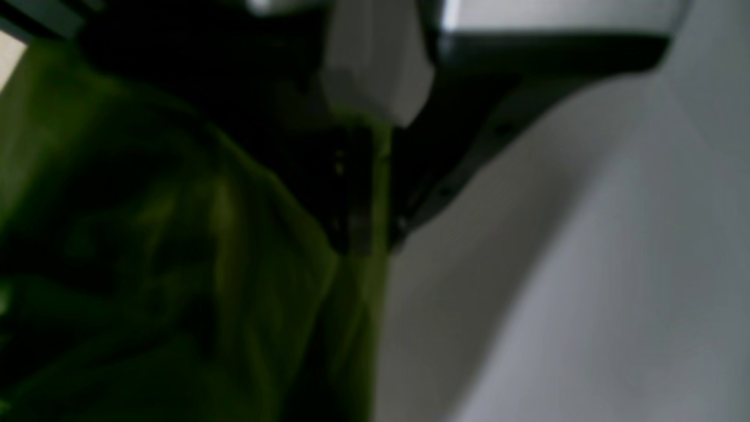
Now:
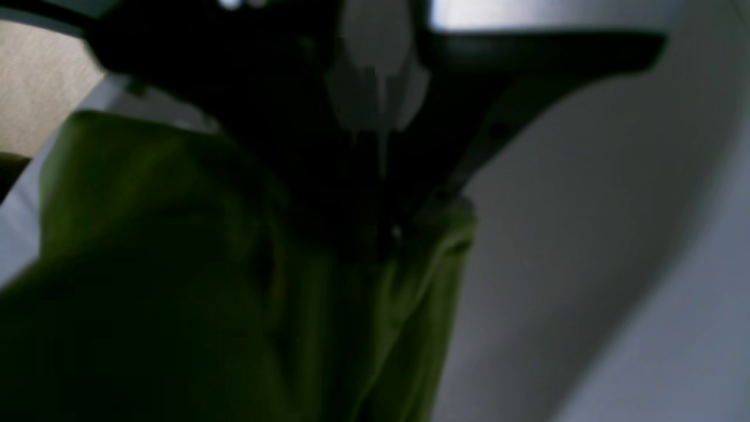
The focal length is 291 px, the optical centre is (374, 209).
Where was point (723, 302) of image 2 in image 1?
[594, 210]
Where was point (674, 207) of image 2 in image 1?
[542, 146]
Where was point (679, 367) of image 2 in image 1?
[570, 261]
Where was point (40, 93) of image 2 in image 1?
out of view
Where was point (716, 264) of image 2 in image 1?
[581, 182]
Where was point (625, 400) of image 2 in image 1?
[535, 293]
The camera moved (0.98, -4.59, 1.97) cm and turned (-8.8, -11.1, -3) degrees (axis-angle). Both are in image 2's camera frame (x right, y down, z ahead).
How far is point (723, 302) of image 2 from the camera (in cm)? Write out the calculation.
Same point in image 1: (594, 210)
Lens distortion: too large to triangulate
Depth ≈ 10.2 cm
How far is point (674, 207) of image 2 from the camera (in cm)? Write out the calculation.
Same point in image 1: (542, 146)
Lens distortion: too large to triangulate
Depth ≈ 10.5 cm
